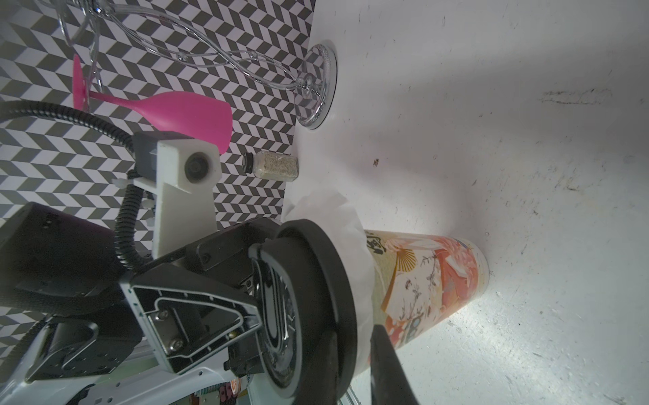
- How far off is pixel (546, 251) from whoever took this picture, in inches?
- Pixel (546, 251) sits about 7 in away.
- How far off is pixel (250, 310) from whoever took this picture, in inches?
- That's 5 in.
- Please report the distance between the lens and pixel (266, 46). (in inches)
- Roughly 20 in from the viewpoint.
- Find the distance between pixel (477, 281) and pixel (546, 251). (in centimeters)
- Roughly 5 cm in a straight line.
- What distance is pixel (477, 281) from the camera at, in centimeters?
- That's 19 cm.
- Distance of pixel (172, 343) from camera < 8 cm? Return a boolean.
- false
